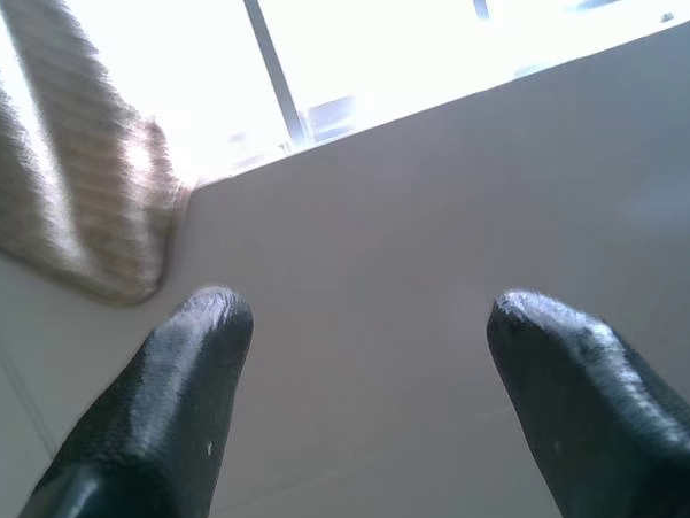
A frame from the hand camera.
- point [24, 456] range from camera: 33 cm
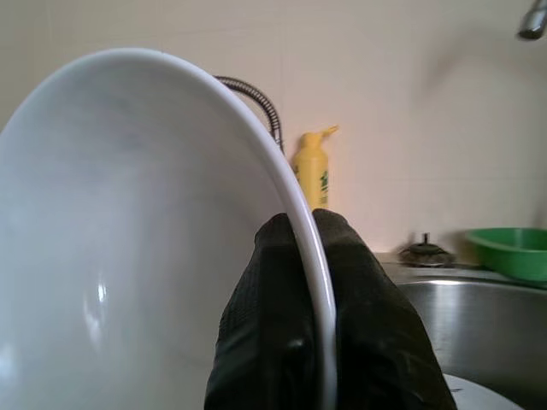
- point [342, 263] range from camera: 6 cm
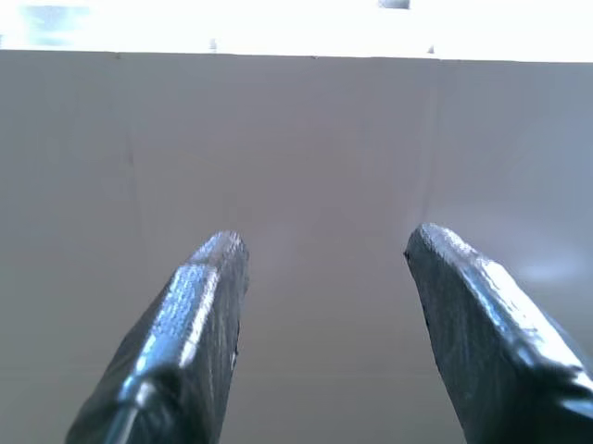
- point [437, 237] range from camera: 9 cm
